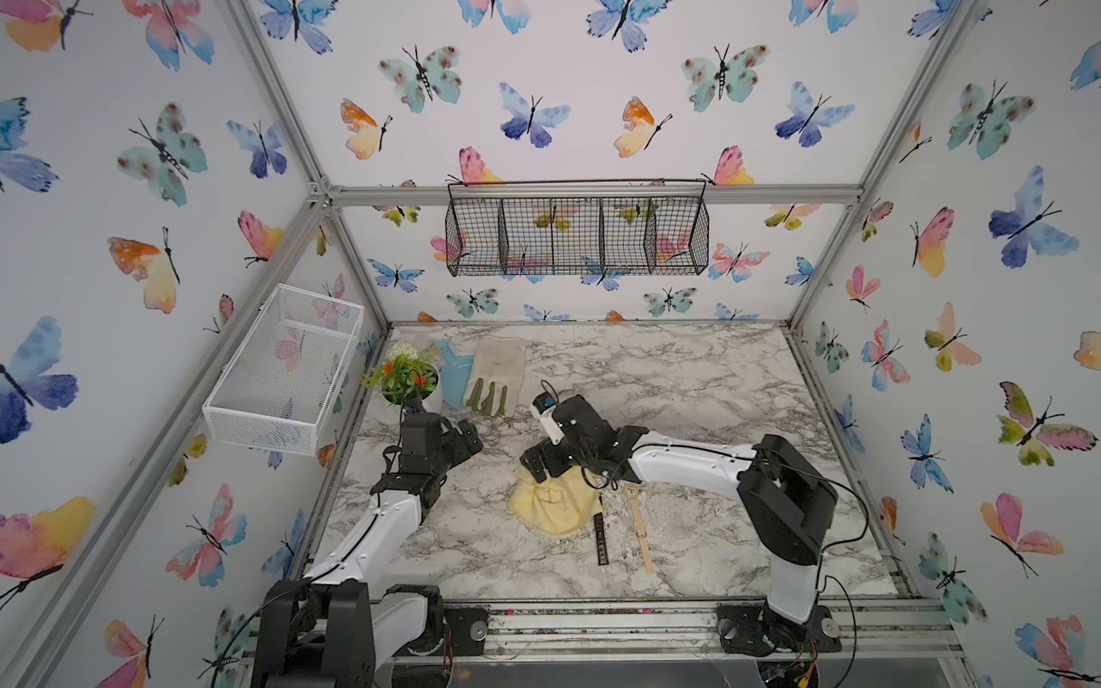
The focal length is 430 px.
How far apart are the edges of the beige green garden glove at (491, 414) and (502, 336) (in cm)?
24.4
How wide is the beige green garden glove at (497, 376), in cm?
12.4
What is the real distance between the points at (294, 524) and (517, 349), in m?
0.628
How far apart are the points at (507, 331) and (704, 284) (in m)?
0.558
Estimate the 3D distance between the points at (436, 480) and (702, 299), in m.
0.875
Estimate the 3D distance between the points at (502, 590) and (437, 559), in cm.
14.0
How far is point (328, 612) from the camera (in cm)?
44.5
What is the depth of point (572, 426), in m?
0.677
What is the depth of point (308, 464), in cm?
84.3
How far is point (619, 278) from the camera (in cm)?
116.5
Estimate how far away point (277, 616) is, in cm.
41.1
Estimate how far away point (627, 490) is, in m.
0.920
